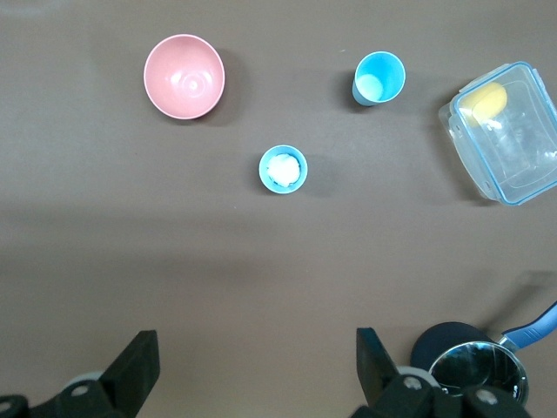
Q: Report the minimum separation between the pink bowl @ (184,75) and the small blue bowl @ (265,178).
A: about 12.2 centimetres
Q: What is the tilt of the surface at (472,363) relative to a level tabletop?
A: about 8 deg
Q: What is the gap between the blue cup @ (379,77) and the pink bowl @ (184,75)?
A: about 21.4 centimetres
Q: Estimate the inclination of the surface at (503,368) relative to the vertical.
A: about 46 deg
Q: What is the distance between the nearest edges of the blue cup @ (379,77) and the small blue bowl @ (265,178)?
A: about 12.6 centimetres
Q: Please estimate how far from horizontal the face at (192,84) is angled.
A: about 5 deg
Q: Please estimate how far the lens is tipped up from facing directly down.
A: about 7 deg
